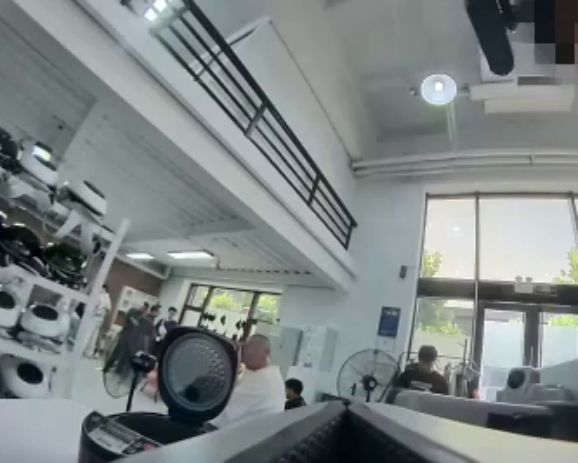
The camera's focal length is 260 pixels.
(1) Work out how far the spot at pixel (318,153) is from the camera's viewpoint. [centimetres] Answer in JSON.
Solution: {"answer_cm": 424.4}
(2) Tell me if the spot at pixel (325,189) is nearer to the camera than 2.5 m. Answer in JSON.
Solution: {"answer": false}
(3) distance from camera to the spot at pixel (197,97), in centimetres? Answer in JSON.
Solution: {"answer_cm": 201.4}
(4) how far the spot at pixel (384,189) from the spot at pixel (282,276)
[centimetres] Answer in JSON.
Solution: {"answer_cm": 265.3}
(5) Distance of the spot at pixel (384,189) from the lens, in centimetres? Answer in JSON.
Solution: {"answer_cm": 495.2}
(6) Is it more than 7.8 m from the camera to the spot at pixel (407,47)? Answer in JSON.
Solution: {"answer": false}
